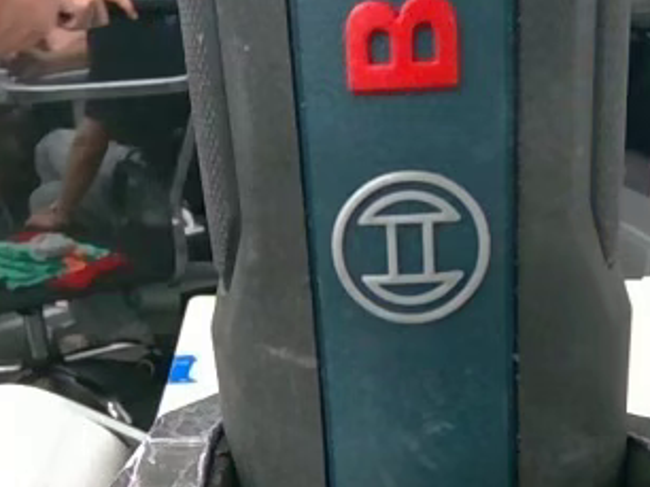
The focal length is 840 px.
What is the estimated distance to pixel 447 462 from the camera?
6.5 centimetres

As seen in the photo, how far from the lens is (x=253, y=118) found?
63mm

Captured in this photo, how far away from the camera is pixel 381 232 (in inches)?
2.44

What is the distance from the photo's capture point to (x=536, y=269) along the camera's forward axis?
63mm

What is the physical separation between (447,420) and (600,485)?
1.8 cm

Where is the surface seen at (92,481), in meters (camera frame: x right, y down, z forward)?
(-0.069, 0.071, 0.244)

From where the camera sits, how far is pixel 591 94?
0.064 meters

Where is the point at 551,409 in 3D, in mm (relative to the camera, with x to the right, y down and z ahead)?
(18, 13, 66)

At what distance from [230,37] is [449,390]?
1.22 inches

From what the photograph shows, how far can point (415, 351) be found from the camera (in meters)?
0.063

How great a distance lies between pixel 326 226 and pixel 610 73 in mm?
25

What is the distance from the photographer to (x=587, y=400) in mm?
68

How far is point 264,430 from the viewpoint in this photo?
0.225ft

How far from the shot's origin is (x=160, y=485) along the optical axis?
70mm

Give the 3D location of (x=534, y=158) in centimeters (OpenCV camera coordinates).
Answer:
(1.5, -0.6, 6.2)

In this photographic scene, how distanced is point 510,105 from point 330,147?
13mm

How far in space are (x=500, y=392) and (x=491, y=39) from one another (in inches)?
1.03
